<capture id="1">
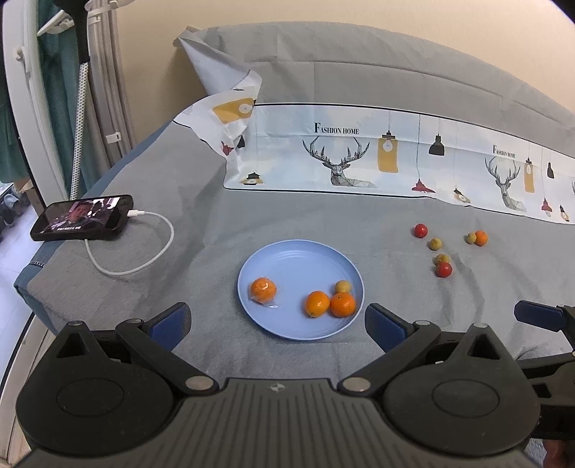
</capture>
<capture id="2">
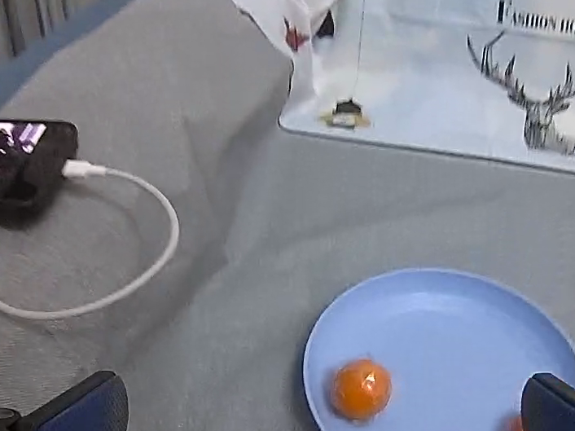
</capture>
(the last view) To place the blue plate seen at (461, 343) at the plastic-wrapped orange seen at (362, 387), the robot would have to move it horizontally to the left in the image.
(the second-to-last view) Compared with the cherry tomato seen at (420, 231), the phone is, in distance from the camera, closer.
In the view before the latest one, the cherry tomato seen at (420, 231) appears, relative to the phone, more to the right.
